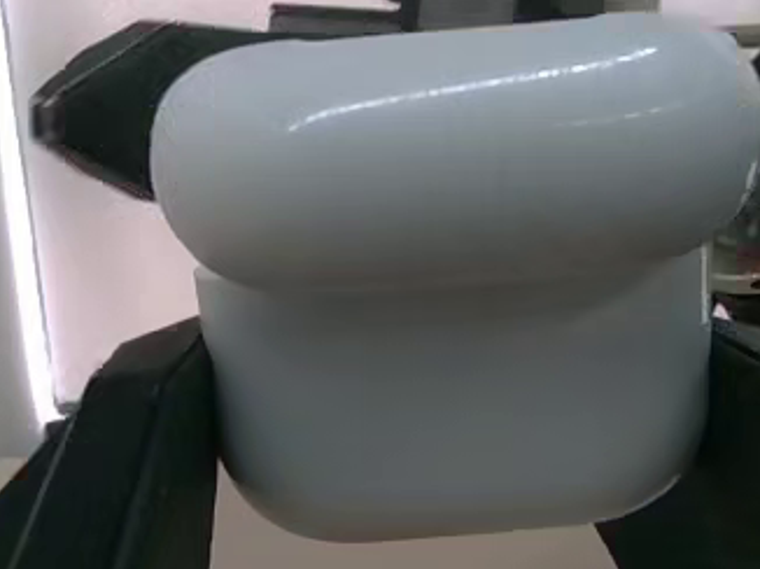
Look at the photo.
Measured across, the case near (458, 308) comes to 4.9 cm.
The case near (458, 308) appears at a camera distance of 8.7 cm.
